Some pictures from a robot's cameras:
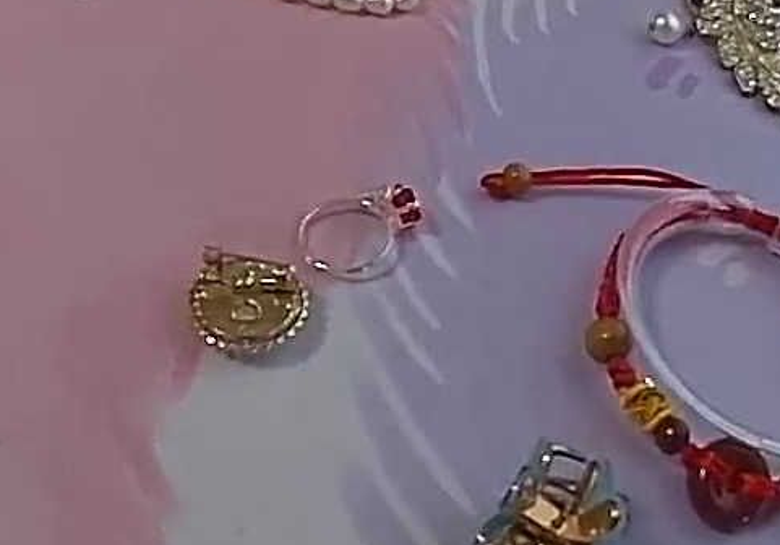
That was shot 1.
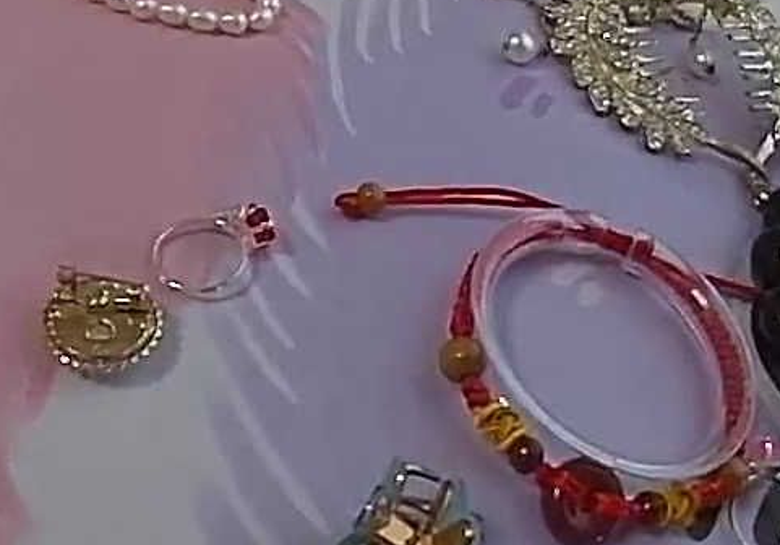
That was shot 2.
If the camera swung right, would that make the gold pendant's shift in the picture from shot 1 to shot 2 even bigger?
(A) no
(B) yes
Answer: (B)
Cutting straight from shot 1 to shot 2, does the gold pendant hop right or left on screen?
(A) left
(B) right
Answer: (A)
